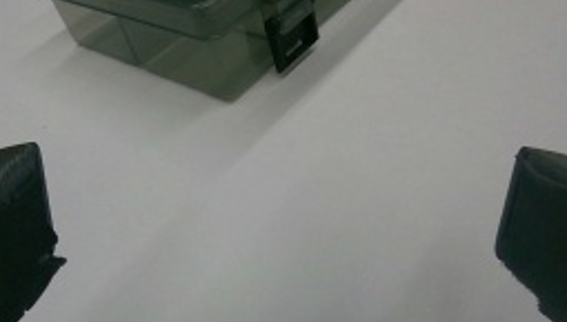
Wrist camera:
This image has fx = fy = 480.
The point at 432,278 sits 5.4in from the camera.
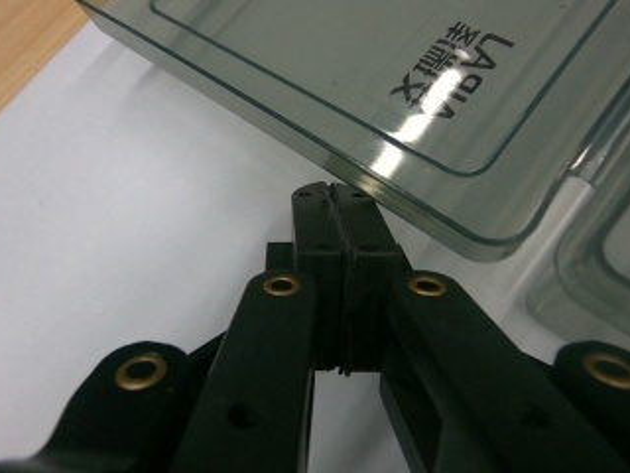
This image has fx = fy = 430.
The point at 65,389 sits 4.4in from the camera.
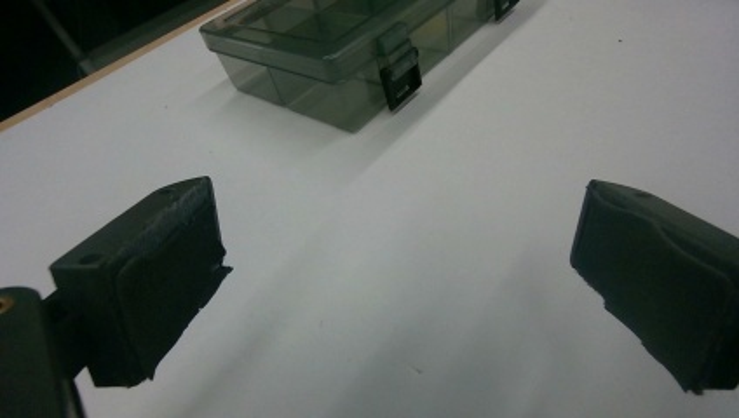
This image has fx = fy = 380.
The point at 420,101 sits 8.7in from the camera.
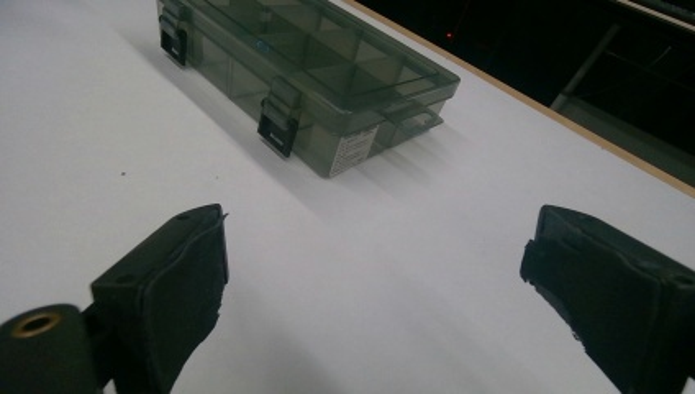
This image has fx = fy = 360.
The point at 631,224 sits 10.7in from the camera.
